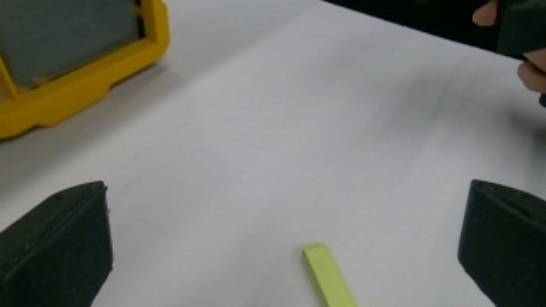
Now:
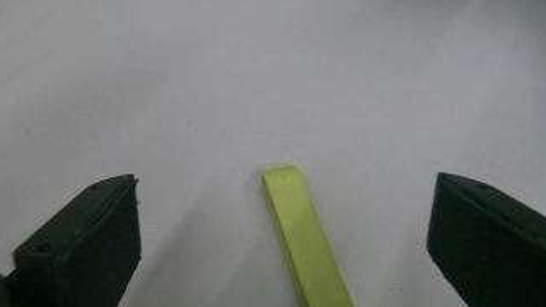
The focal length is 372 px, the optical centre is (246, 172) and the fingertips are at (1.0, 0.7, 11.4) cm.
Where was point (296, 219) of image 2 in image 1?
[327, 276]
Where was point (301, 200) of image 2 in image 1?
[330, 264]
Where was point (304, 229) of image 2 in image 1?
[333, 282]
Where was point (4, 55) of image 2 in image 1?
[125, 172]
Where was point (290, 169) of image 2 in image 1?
[321, 246]
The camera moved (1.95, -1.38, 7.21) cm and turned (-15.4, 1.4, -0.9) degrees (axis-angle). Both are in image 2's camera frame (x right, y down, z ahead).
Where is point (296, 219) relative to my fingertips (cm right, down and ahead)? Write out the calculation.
Same point in image 1: (327, 276)
Lens distortion: small
Without the rotation = (327, 276) rotated by (15.4, -1.4, 0.9) degrees = (314, 174)
Parallax in y = 174 - 219 = -45 px
Pixels from centre = 174 - 172 = 2 px
Depth = (focal length * move down - pixels from centre * move ahead) / parallax = (372 * (-1.38) - 2 * 7.21) / (-45) = (-513.36 - 14.42) / (-45) = -527.78 / (-45) = 11.7 cm
Right of the camera = (x - centre x) * depth / focal length = (296 - 246) * 11.7 / 372 = 1.6 cm
Down from the camera = (y - centre y) * depth / focal length = (219 - 172) * 11.7 / 372 = 1.5 cm
From the fingertips = (right, down, depth) - fingertips = (1.6, 1.5, 11.7) - (1.0, 0.7, 11.4) = (0.6, 0.8, 0.3) cm
Is that point where the fingertips would close? yes
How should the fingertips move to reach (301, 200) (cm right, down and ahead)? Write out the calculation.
Same point in image 1: (330, 264)
Lens distortion: small
Without the rotation = (330, 264) rotated by (15.4, -1.4, 0.9) degrees = (318, 163)
Parallax in y = 163 - 200 = -37 px
Pixels from centre = 163 - 172 = -9 px
Depth = (focal length * move down - pixels from centre * move ahead) / parallax = (372 * (-1.38) - (-9) * 7.21) / (-37) = (-513.36 - (-64.89)) / (-37) = -448.47 / (-37) = 12.1 cm
Right of the camera = (x - centre x) * depth / focal length = (301 - 246) * 12.1 / 372 = 1.8 cm
Down from the camera = (y - centre y) * depth / focal length = (200 - 172) * 12.1 / 372 = 0.9 cm
From the fingertips = (right, down, depth) - fingertips = (1.8, 0.9, 12.1) - (1.0, 0.7, 11.4) = (0.8, 0.2, 0.7) cm
Is that point where the fingertips would close? maybe
